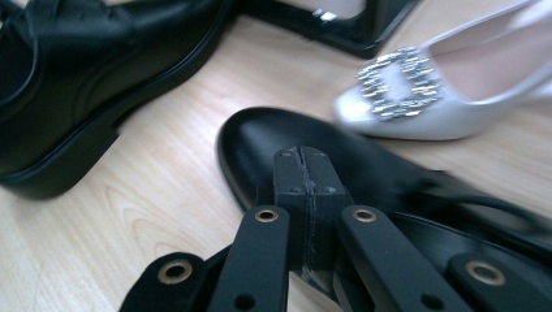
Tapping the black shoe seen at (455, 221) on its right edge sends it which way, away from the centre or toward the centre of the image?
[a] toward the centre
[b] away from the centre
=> a
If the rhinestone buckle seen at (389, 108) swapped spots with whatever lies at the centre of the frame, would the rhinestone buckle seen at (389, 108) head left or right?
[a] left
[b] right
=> a
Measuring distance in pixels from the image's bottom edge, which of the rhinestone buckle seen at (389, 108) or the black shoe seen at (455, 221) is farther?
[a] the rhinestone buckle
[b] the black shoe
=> a
